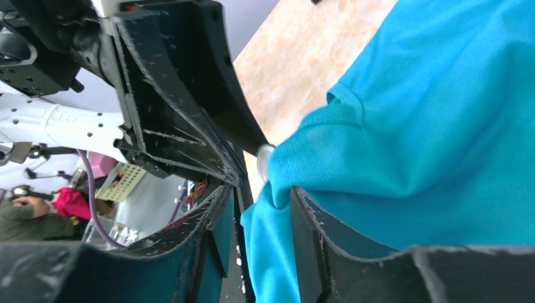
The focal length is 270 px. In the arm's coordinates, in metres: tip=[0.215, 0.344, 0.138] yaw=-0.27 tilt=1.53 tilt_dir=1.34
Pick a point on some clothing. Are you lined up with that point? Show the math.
Clothing: at (409, 157)
Where the gripper would land if it went straight down: (374, 242)
Error right in the picture ~ 0.057 m
Error up in the picture ~ 0.032 m
Picture right, in the arm's axes = (cos(yaw), sin(yaw)) = (cos(-0.27), sin(-0.27)) = (0.964, -0.267)
Picture up, in the arm's axes = (-sin(yaw), cos(yaw)) = (0.267, 0.964)
Move = error right * picture right + error up * picture up = 0.057 * (0.964, -0.267) + 0.032 * (0.267, 0.964) = (0.063, 0.016) m
Goal = tip + move = (0.215, 0.344) + (0.063, 0.016) = (0.278, 0.360) m
Length of the move = sqrt(0.063**2 + 0.016**2) = 0.065 m
Lined up (within 0.02 m)? 0.065 >= 0.02, so no
